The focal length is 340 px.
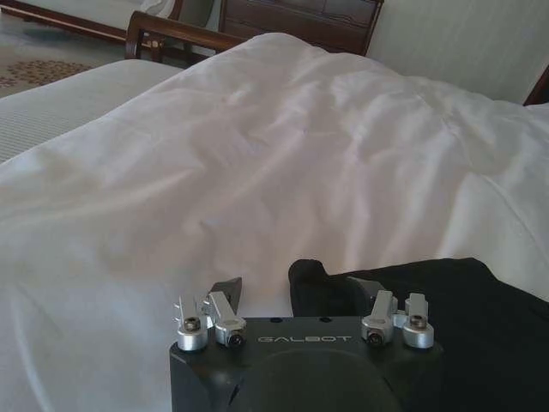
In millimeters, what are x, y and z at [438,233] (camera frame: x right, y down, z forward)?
(157, 22, 326)

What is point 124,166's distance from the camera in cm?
26.1

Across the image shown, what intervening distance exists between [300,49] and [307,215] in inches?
35.02

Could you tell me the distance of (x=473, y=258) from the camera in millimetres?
277

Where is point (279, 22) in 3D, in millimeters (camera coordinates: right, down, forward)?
(24, -1400, 2508)

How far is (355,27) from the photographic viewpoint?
8.096 feet

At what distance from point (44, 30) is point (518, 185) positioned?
3694 mm

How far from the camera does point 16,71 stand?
6.734ft

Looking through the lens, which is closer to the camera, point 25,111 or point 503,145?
point 503,145

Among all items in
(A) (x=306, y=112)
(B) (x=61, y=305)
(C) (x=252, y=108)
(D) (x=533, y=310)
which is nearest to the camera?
(B) (x=61, y=305)

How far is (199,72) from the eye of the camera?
54.2 cm

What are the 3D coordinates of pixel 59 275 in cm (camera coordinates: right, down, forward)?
(-10.6, 3.2, 16.5)

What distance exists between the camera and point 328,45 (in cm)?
255.3

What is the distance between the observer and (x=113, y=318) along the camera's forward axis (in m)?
0.164

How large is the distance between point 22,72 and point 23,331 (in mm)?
2566

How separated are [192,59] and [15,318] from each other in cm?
335.2

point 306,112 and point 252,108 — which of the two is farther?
point 306,112

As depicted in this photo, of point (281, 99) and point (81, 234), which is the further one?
point (281, 99)

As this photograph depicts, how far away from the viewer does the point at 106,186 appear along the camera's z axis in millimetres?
236

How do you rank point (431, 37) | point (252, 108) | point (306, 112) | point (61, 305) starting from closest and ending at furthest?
point (61, 305)
point (252, 108)
point (306, 112)
point (431, 37)

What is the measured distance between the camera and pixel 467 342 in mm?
208

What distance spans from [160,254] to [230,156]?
150 millimetres

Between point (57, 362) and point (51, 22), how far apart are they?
316.9 cm
